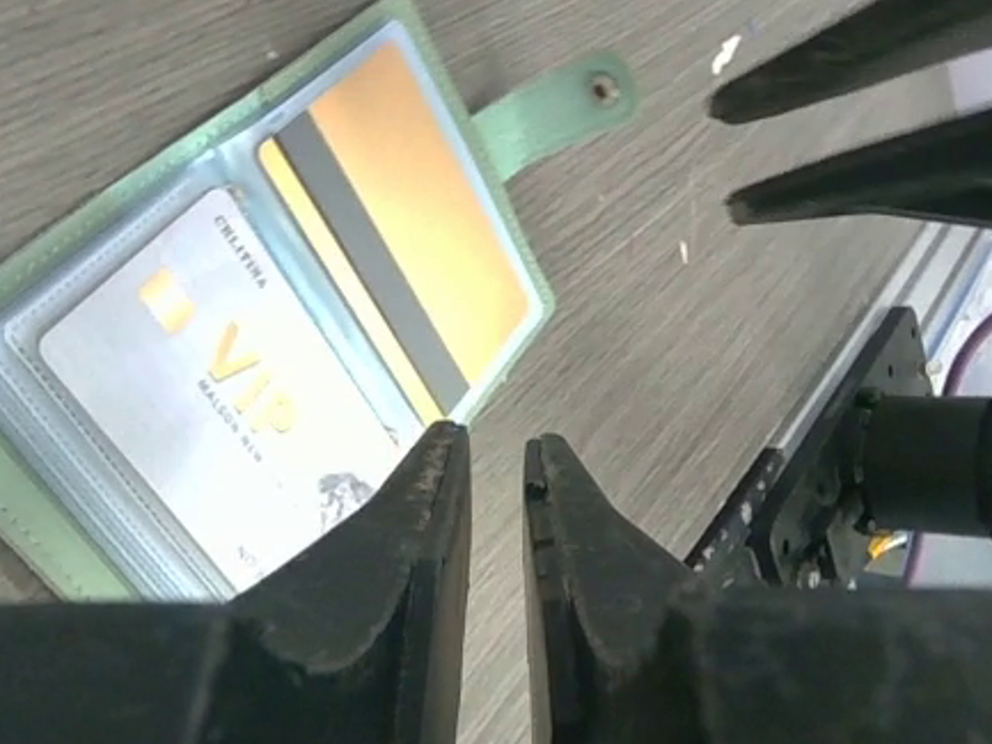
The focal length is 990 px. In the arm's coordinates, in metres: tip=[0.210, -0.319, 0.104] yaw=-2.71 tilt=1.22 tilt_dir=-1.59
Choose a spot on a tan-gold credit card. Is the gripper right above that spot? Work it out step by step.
Tan-gold credit card: at (363, 163)
Where the gripper would land: (218, 453)
Offset right in the picture ≈ 0.038 m
Offset up in the picture ≈ 0.069 m
Picture right, in the arm's axes = (cos(yaw), sin(yaw)) = (cos(-2.71), sin(-2.71)) = (-0.908, -0.418)
Picture up, in the arm's axes = (-sin(yaw), cos(yaw)) = (0.418, -0.908)
Move = offset right × picture right + offset up × picture up = 0.038 × (-0.908, -0.418) + 0.069 × (0.418, -0.908) = (-0.006, -0.079) m
Target = tip + move = (0.210, -0.319) + (-0.006, -0.079) = (0.204, -0.398) m
Length of the move = √((-0.006)² + (-0.079)²) = 0.079 m
Lined up (within 0.02 m)? 0.079 ≥ 0.02, so no
